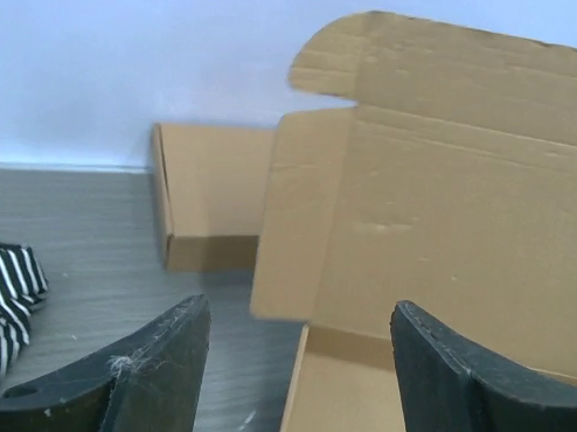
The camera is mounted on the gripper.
<question>Before grasping the box at (210, 167), does the gripper need to go left? Yes or no?</question>
<answer>Yes</answer>
<question>At what distance from the camera does the box at (210, 167) appear? (Unit: centimeters)</question>
<answer>Around 52.3 centimetres</answer>
